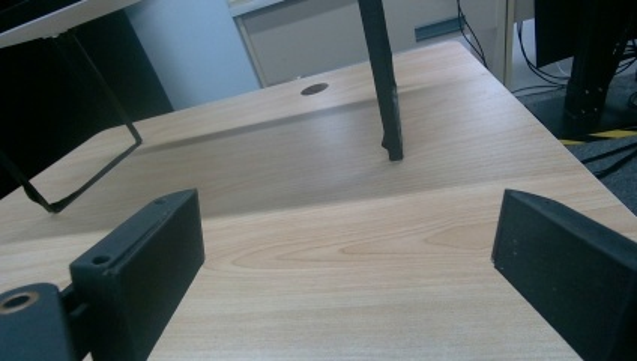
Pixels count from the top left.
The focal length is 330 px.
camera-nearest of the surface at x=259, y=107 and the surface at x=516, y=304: the surface at x=516, y=304
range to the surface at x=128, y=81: 1686 mm
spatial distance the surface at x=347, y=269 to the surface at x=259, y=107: 367 mm
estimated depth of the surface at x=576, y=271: 67 mm
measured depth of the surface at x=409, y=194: 224 mm
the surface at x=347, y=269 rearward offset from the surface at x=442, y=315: 37 mm
